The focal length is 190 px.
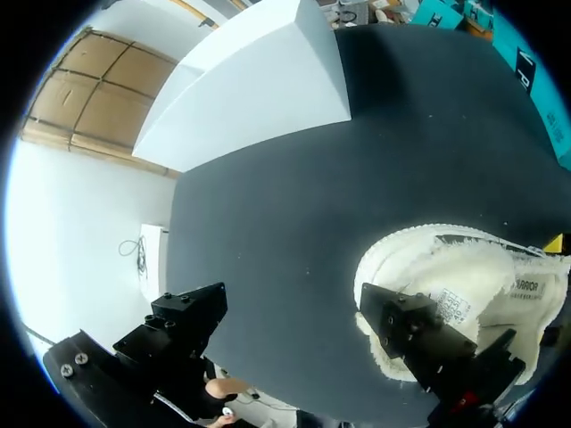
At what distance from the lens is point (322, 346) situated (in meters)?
0.174

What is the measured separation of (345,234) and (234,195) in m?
0.174

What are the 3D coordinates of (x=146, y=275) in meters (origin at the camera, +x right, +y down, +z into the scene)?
(-0.786, 0.296, 0.769)

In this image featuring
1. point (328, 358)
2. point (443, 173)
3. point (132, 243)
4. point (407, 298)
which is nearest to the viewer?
point (407, 298)

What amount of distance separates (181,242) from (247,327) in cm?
22.5

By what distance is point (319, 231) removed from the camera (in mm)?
199

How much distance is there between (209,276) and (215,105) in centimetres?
25.3

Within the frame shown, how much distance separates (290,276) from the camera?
0.682ft

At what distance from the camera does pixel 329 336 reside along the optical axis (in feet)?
0.568

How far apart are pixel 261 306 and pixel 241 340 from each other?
3.06 inches

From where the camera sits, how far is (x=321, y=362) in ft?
0.560

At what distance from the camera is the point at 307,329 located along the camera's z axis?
0.187m

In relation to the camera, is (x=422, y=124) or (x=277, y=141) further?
(x=277, y=141)

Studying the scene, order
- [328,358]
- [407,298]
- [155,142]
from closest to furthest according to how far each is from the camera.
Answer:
[407,298], [328,358], [155,142]

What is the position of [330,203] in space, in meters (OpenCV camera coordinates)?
(0.041, -0.018, 0.197)

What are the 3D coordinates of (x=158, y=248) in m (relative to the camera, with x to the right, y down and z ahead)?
(-0.611, 0.128, 0.702)

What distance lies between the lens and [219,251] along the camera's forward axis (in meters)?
0.274

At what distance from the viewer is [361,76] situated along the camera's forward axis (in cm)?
19.6

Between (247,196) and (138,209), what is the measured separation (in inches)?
42.21

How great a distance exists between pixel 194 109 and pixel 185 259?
0.278 meters

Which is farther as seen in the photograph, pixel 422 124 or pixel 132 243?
pixel 132 243

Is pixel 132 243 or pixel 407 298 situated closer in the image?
pixel 407 298

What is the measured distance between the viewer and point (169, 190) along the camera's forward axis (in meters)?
1.047
